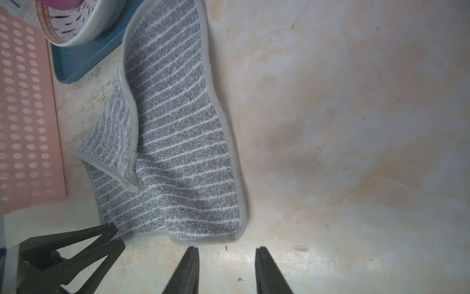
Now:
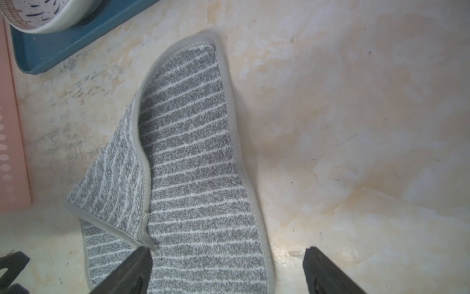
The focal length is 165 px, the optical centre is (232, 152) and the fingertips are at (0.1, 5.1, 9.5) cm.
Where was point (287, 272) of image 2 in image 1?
[291, 266]
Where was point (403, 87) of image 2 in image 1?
[416, 64]
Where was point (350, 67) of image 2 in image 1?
[355, 47]
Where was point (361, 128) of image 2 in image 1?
[369, 111]
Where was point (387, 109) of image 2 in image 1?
[397, 88]
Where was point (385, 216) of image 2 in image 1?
[400, 207]
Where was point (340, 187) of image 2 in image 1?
[347, 176]
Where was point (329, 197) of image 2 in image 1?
[335, 187]
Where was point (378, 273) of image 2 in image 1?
[393, 272]
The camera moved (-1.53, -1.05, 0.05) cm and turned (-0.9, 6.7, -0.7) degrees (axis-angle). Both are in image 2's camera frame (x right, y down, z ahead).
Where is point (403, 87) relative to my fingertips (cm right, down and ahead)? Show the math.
Same point in image 1: (416, 64)
Lens distortion: small
With the camera's turn undone = (416, 64) rotated by (0.9, -6.7, 0.7) degrees = (380, 73)
Shift in x = 380 − 403 = -23 px
Pixels from centre = 380 − 232 = 148 px
Depth = (focal length × move right − pixels from centre × move ahead) ÷ shift = (165 × (-1.53) − 148 × 0.05) ÷ (-23) = (-252.45 − 7.4) ÷ (-23) = -259.85 ÷ (-23) = 11.3 cm
Right of the camera ≈ 11.7 cm
Down from the camera ≈ -4.2 cm
From the fingertips = (right, down, depth) − fingertips = (11.7, -4.2, 11.3) − (0.1, 5.1, 9.5) = (11.6, -9.3, 1.8) cm
Between the fingers? no
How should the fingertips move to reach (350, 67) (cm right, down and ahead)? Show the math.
Same point in image 1: (355, 47)
Lens distortion: small
With the camera's turn undone = (355, 47) rotated by (0.9, -6.7, 0.7) degrees = (329, 53)
Shift in x = 329 − 350 = -21 px
Pixels from centre = 329 − 232 = 97 px
Depth = (focal length × move right − pixels from centre × move ahead) ÷ shift = (165 × (-1.53) − 97 × 0.05) ÷ (-21) = (-252.45 − 4.85) ÷ (-21) = -257.3 ÷ (-21) = 12.3 cm
Right of the camera ≈ 8.8 cm
Down from the camera ≈ -5.9 cm
From the fingertips = (right, down, depth) − fingertips = (8.8, -5.9, 12.3) − (0.1, 5.1, 9.5) = (8.7, -11.0, 2.8) cm
Between the fingers? no
